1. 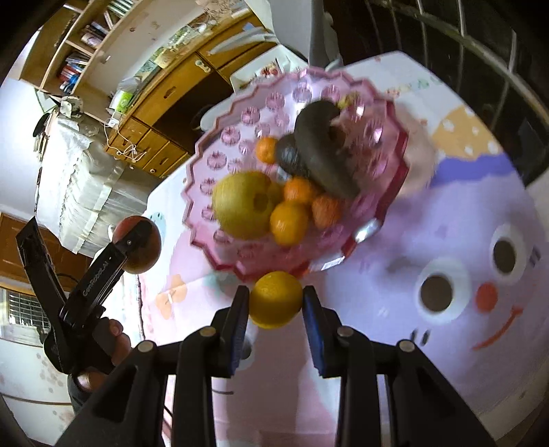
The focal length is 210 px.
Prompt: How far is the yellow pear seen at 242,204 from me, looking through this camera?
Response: 192 millimeters

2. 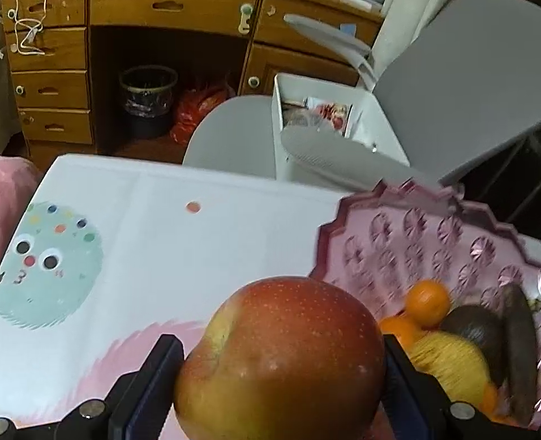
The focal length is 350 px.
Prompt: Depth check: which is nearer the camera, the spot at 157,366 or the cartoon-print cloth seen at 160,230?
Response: the spot at 157,366

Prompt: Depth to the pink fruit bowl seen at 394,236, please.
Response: 291 millimeters

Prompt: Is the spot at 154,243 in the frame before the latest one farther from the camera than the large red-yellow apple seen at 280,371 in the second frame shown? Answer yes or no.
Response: yes

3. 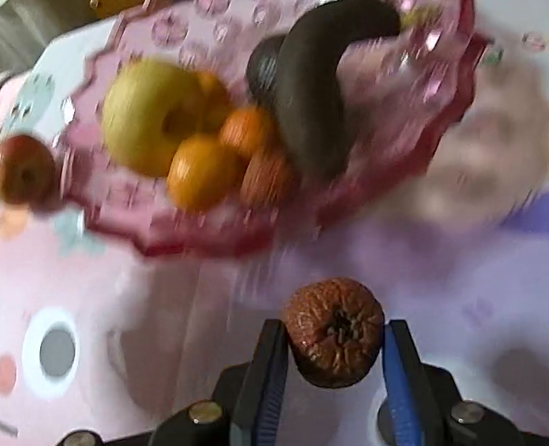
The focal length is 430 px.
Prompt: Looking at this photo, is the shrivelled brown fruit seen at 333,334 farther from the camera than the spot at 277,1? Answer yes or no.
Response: no

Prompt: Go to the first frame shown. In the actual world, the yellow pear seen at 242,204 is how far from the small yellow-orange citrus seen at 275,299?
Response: 107 millimeters

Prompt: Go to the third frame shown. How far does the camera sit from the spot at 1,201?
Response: 311 millimeters

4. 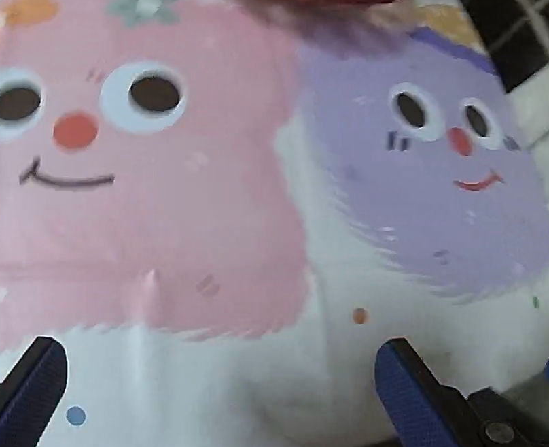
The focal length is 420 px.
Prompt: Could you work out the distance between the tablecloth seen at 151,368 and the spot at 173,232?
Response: 95 millimeters

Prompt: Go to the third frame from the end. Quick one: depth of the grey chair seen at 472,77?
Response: 509 millimeters

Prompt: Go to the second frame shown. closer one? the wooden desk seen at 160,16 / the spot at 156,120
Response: the wooden desk seen at 160,16

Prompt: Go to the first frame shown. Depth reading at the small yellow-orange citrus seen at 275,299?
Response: 113 millimeters

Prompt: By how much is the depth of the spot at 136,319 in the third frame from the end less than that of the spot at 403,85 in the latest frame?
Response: 177 millimeters

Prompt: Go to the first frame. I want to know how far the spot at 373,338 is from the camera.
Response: 183 millimeters

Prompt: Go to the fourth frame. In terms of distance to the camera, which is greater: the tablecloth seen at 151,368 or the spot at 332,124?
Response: the spot at 332,124

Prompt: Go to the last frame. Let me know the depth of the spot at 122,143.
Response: 293 millimeters

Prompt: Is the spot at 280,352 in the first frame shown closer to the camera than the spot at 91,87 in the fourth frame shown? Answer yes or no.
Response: yes

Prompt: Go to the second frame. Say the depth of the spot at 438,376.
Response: 159 millimeters

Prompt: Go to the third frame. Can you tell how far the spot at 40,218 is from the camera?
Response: 338 millimeters

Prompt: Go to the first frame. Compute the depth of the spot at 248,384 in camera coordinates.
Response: 234 millimeters

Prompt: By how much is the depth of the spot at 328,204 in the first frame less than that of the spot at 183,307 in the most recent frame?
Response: 88 millimeters

